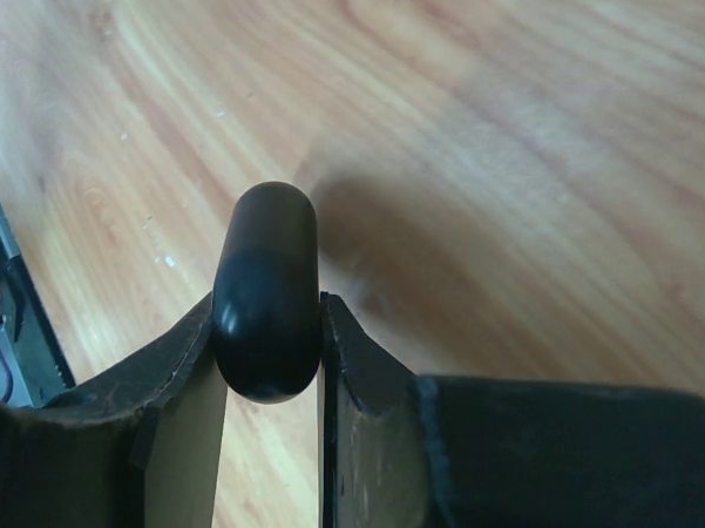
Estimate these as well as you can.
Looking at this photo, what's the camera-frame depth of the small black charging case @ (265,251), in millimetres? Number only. 113
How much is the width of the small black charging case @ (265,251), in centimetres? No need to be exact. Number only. 2
